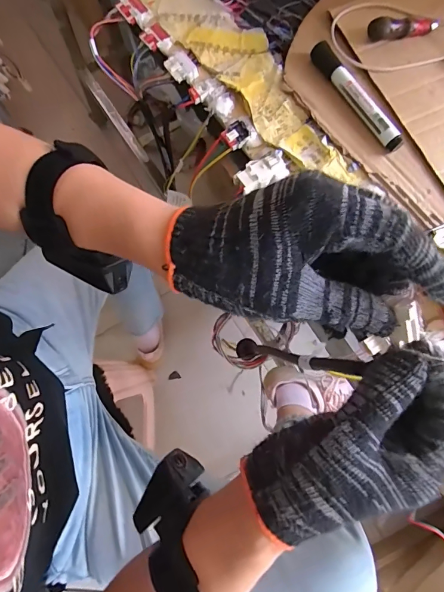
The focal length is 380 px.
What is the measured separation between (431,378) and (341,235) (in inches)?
3.62

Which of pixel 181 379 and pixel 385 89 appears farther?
pixel 181 379

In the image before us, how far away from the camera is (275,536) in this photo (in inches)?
8.03

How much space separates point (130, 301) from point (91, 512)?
0.527 m

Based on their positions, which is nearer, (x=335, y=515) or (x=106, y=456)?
(x=335, y=515)

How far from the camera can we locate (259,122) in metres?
0.374

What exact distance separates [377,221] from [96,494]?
1.509 feet

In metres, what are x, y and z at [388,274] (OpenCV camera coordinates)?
(0.087, -0.011, 0.198)

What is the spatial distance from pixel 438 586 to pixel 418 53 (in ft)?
2.939

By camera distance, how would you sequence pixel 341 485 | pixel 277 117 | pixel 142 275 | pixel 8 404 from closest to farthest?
pixel 341 485 → pixel 8 404 → pixel 277 117 → pixel 142 275

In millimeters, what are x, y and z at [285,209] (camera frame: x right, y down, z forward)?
(30, -41, 178)

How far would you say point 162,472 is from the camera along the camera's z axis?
0.284m

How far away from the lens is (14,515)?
22.5cm

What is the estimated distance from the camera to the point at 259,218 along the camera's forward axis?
0.185 meters

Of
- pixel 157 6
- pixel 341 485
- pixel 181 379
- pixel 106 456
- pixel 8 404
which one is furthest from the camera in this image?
pixel 181 379

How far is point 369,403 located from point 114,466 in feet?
1.296

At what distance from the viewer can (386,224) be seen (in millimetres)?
173

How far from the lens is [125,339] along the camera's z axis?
1.100m

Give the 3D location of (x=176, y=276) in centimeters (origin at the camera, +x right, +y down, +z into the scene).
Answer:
(-2.5, -1.1, 20.7)

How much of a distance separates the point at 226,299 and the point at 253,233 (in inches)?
1.51

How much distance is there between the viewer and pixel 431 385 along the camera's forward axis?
198mm

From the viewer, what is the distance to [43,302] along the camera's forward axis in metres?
0.537

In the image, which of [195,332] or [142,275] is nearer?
[142,275]
